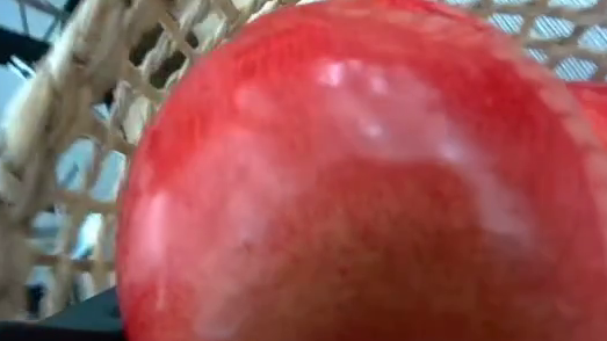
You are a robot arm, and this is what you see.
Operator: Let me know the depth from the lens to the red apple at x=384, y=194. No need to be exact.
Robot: 6 centimeters
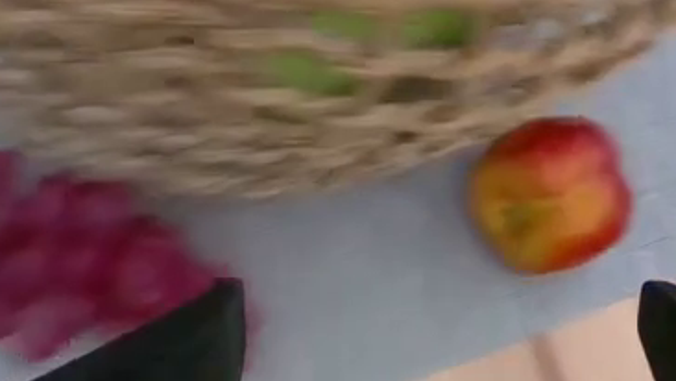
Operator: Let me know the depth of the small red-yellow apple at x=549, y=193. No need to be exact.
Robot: 22 centimeters
